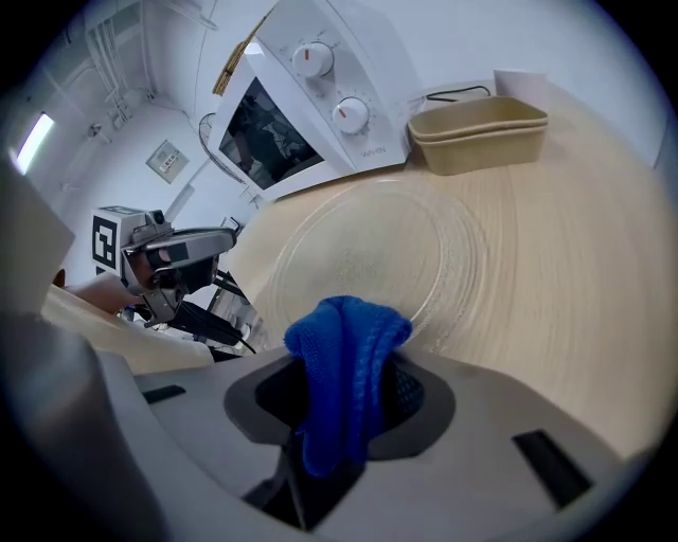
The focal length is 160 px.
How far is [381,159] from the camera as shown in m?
0.192

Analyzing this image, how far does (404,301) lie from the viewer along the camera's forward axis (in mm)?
122

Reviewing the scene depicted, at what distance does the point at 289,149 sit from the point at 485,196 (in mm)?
299

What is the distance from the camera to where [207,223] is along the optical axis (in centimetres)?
210.0

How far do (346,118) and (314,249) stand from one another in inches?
6.62

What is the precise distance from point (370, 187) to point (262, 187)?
0.334 m

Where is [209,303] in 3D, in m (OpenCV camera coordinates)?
(-2.405, 0.673, 2.392)

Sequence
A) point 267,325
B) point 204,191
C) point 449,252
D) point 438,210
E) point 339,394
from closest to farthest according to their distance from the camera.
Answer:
point 339,394, point 449,252, point 438,210, point 267,325, point 204,191

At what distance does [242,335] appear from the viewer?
151.7cm

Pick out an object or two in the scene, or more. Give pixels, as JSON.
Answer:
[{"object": "glass turntable plate", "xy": [371, 255]}, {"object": "bunched blue cloth", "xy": [341, 340]}]

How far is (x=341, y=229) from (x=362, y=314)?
0.461 ft

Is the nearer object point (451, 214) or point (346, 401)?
point (346, 401)

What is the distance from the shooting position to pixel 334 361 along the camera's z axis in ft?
0.238

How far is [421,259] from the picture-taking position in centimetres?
13.0

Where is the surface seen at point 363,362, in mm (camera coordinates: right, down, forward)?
(11, 49, 73)

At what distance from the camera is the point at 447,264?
0.115m

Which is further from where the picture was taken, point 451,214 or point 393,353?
point 451,214

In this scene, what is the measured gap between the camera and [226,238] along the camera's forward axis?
160 millimetres
